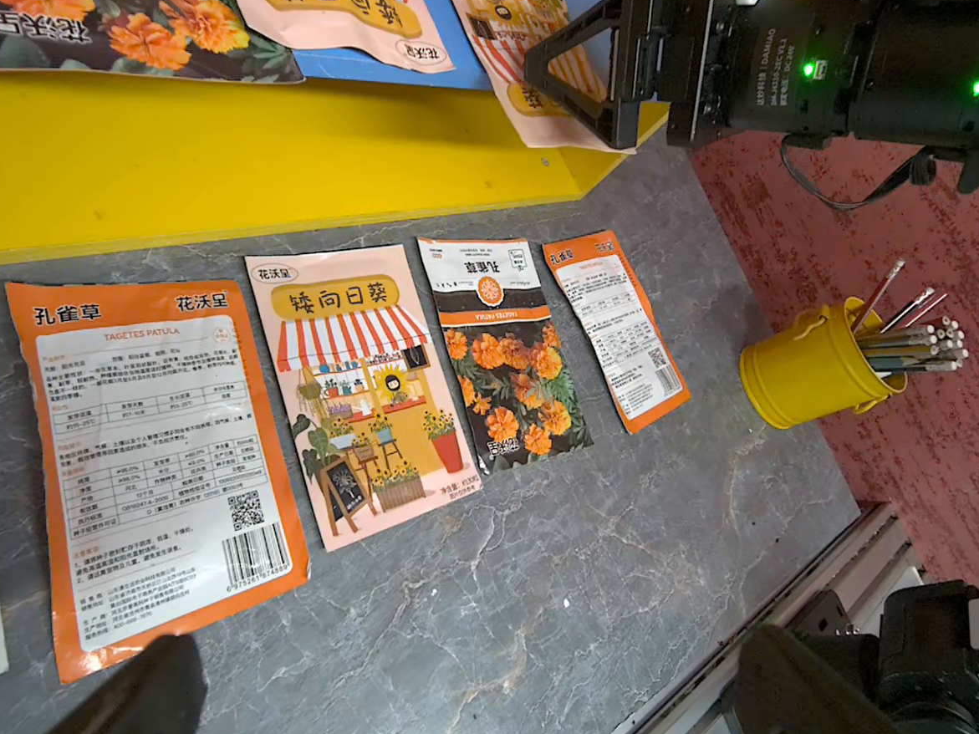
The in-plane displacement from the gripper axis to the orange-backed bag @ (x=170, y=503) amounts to 146 mm to the left and 104 mm down.
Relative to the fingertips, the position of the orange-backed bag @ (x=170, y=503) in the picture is higher.
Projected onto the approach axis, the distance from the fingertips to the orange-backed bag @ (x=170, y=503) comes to 150 mm.
